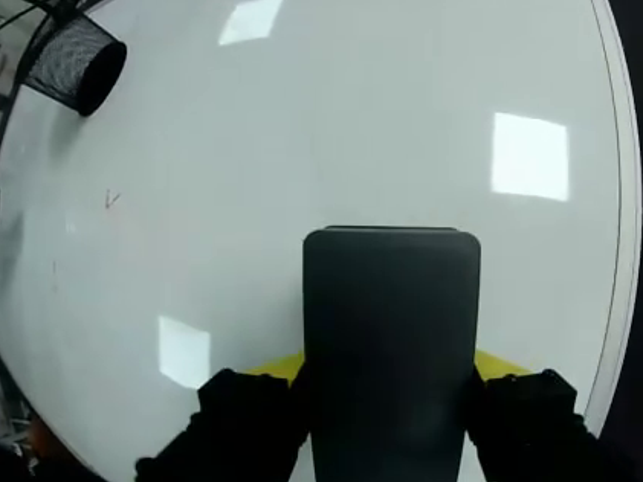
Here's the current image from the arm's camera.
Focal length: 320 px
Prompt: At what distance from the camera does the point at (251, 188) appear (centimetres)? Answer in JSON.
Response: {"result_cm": 17.4}

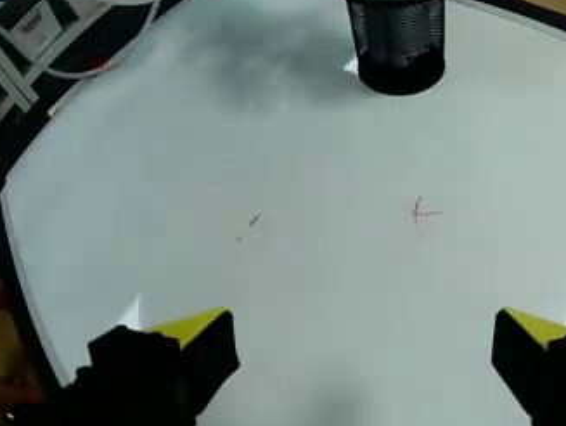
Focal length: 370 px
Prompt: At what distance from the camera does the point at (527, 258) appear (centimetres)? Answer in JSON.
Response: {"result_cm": 19.5}

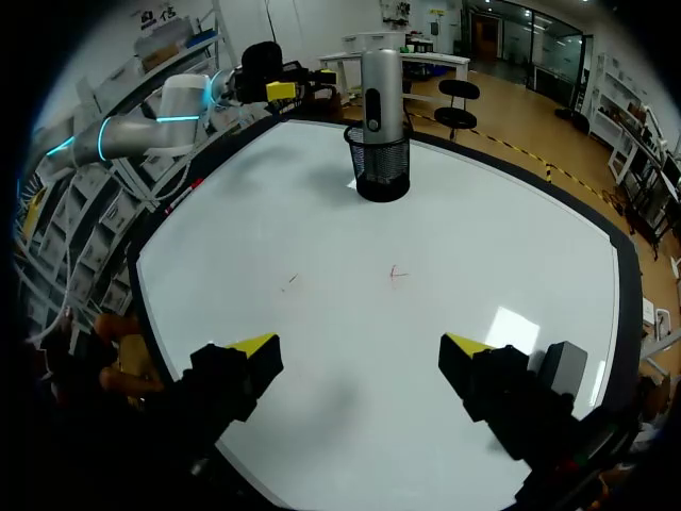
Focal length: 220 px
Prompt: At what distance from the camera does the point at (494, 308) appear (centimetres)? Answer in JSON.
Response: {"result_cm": 20.7}

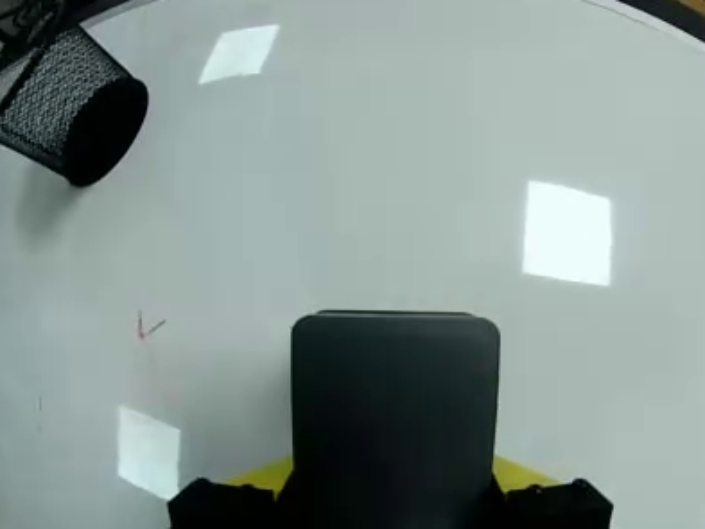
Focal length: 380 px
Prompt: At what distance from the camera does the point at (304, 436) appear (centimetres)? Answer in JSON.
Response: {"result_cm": 8.2}

